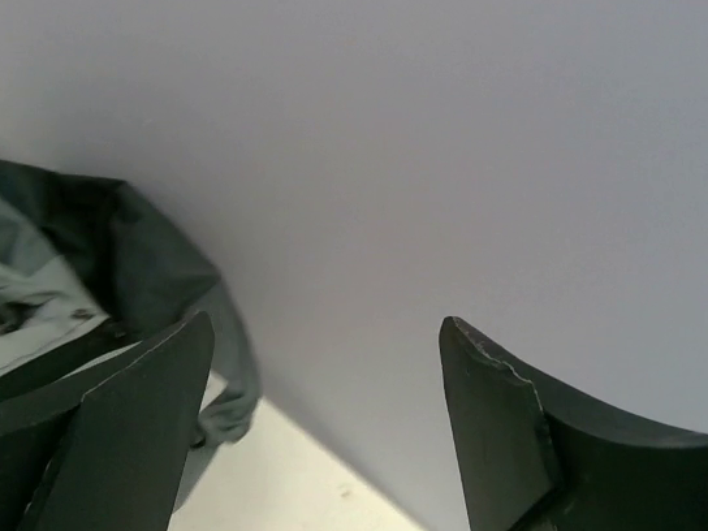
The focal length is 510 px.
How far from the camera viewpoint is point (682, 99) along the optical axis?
230 mm

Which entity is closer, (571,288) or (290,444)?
(571,288)

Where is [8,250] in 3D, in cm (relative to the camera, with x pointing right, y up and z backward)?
(-19.3, 0.8, -28.0)

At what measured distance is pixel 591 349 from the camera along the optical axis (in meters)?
0.311

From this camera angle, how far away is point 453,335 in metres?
0.134

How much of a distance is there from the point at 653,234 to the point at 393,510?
0.985 feet

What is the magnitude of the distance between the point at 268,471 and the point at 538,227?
25.9 centimetres

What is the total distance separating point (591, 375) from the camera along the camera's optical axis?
0.321 meters

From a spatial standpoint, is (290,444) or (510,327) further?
(290,444)

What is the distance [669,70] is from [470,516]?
0.212 meters

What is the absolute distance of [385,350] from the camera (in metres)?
0.363

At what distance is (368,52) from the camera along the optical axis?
10.34 inches

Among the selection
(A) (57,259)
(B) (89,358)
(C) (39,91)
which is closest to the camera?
(B) (89,358)

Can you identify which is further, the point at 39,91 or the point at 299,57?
the point at 39,91

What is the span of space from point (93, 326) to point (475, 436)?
21.8cm

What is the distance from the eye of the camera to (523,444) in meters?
0.083

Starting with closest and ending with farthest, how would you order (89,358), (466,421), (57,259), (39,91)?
(466,421)
(89,358)
(57,259)
(39,91)

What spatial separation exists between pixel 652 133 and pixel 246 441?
326 mm

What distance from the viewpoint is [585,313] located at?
300mm

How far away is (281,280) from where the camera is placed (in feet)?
1.181

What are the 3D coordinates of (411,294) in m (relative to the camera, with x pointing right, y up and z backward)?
(0.037, -0.019, -0.332)

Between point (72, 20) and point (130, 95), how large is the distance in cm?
5.3

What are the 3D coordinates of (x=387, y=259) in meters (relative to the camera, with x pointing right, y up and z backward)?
(0.021, 0.004, -0.324)
